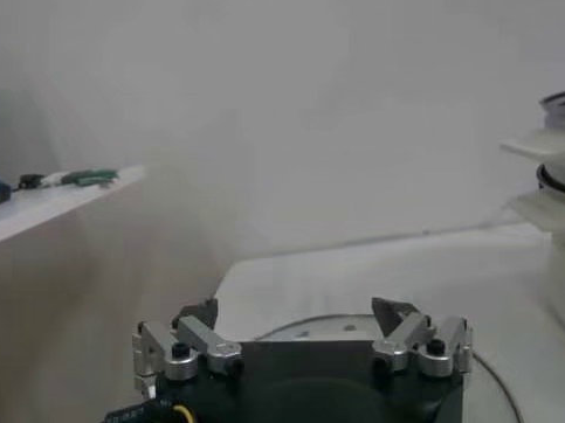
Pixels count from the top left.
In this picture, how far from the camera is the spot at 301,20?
about 60.5cm

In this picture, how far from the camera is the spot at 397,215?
about 67.3cm

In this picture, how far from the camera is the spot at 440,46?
about 59.2cm

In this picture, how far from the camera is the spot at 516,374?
about 33.8cm

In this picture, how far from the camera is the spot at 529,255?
about 53.6cm

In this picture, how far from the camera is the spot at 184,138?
about 68.0cm

